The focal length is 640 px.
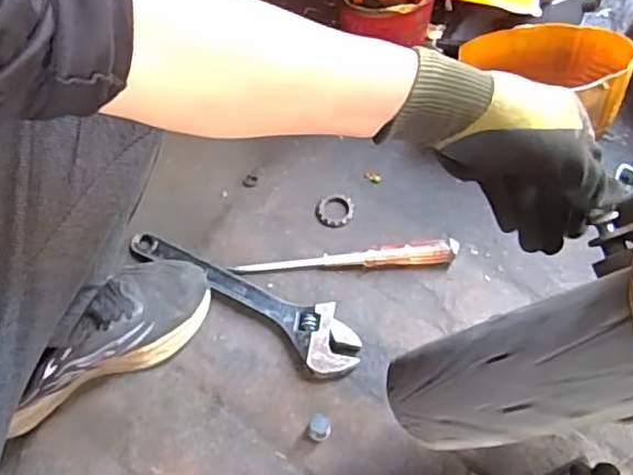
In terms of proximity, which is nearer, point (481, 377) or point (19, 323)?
point (481, 377)

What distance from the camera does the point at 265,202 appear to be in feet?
2.580

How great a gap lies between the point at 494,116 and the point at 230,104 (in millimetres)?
160

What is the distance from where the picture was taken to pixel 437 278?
733 millimetres

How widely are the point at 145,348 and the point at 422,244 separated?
12.53 inches

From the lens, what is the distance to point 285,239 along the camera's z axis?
0.759 metres

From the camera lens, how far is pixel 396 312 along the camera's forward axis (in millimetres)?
717

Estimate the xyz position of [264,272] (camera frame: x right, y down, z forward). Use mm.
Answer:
(-59, 39, 735)

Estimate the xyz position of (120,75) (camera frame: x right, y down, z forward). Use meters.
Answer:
(-0.102, -0.085, 0.336)

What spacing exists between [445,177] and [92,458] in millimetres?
506

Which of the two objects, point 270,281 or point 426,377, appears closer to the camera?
point 426,377

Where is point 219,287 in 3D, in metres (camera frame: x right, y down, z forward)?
(-0.106, 0.054, 0.712)

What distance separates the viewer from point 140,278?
26.51 inches

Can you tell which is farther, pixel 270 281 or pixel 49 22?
pixel 270 281

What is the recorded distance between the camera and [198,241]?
29.75 inches

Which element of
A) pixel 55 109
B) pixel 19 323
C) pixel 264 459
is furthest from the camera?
pixel 264 459

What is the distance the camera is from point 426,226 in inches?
30.31

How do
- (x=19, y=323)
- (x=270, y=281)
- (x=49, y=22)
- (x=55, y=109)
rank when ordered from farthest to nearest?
(x=270, y=281)
(x=19, y=323)
(x=55, y=109)
(x=49, y=22)

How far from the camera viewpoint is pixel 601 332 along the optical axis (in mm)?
281

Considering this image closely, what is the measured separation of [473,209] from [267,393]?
33.1cm

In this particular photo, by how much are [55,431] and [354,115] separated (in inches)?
18.26

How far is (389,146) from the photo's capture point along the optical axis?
0.823 m

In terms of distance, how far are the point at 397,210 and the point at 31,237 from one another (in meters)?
0.462
